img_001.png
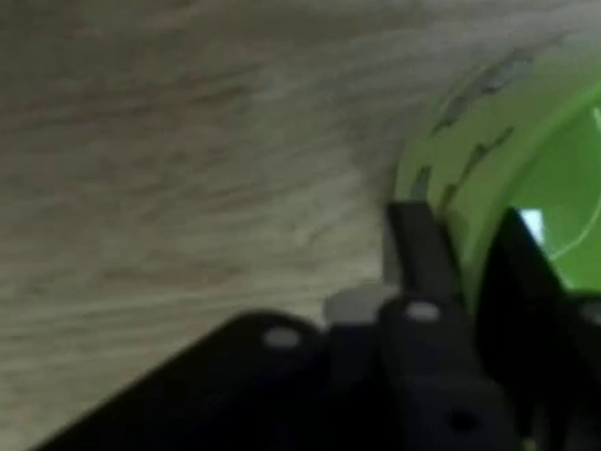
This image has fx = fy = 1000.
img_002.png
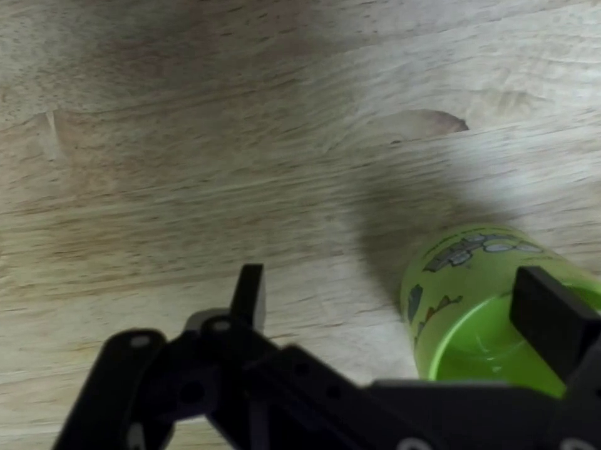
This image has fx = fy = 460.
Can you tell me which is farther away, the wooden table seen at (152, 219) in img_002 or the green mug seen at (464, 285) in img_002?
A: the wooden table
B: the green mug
A
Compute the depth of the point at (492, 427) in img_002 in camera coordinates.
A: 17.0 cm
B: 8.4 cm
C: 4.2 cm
B
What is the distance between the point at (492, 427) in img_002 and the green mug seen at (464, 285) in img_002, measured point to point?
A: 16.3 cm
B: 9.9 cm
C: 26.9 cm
B
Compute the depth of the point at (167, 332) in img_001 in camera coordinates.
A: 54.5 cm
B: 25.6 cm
B
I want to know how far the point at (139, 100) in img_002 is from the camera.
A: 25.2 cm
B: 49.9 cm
A
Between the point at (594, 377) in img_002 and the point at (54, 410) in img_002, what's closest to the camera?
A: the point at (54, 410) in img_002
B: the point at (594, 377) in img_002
B
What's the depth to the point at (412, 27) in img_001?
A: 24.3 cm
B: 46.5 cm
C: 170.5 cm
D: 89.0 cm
A
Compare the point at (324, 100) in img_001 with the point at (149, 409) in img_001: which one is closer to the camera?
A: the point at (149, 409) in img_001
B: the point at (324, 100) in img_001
A
